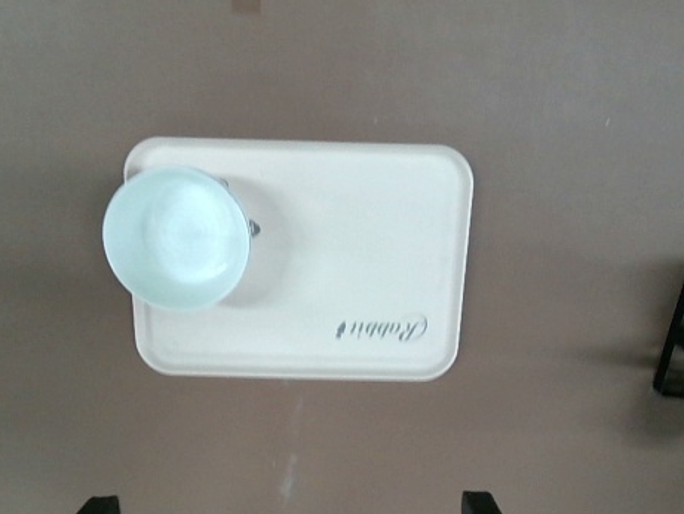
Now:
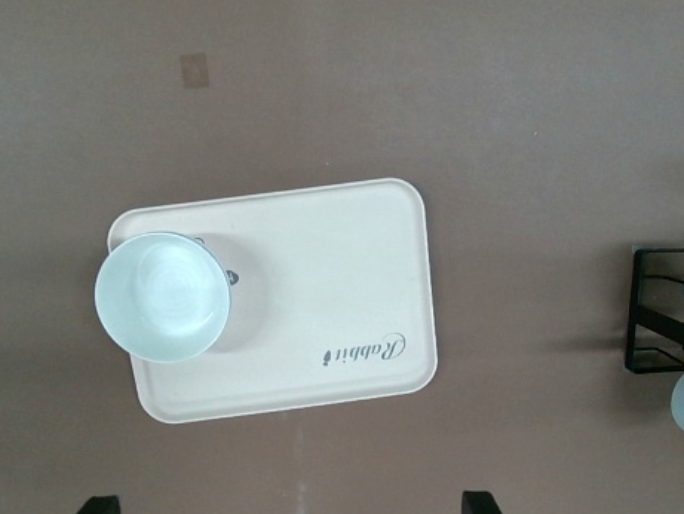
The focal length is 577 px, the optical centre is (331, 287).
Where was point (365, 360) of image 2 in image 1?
[381, 338]
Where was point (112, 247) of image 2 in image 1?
[128, 175]
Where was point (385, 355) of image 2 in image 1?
[402, 336]
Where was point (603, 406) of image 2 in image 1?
[621, 424]
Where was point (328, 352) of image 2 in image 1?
[343, 324]
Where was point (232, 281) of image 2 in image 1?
[253, 233]
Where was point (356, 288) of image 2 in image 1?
[385, 261]
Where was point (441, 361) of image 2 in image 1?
[460, 352]
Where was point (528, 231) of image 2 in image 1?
[580, 228]
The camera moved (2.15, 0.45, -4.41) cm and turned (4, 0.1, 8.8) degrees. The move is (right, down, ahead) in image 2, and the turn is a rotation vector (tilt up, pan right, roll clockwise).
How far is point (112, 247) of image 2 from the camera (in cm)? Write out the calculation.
Same point in image 1: (128, 175)
Lens distortion: small
Without the rotation = (128, 175) rotated by (-4, -0.1, -8.8) degrees = (117, 248)
Shift in x = 117 - 112 = 5 px, too small to triangulate
Depth ≈ 55.7 cm
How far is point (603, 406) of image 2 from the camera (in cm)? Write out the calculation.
Same point in image 1: (621, 424)
Lens distortion: small
Without the rotation = (621, 424) rotated by (-4, -0.1, -8.8) degrees = (645, 420)
Shift in x = 645 - 603 = 42 px
Pixels from centre = 645 - 331 = 314 px
Depth = (focal length · move right - pixels from centre · move ahead) / shift = (577 · 2.15 - 314 · (-4.41)) / 42 = (1240.55 - (-1384.74)) / 42 = 2625.29 / 42 = 62.5 cm
